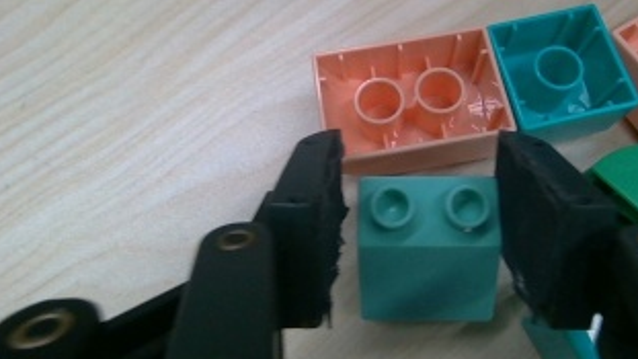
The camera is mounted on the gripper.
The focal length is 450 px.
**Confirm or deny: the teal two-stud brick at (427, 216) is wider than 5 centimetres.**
No.

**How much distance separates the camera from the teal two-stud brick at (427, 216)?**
Around 88 millimetres.

